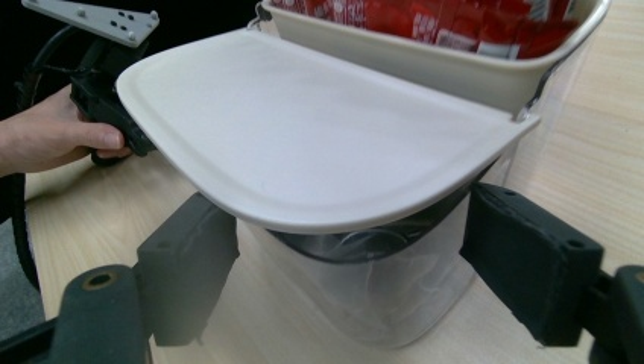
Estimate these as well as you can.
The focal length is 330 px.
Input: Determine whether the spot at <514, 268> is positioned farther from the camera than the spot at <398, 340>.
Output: no
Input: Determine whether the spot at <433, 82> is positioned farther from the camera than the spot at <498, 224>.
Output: yes
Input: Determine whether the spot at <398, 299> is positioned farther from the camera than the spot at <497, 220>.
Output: yes
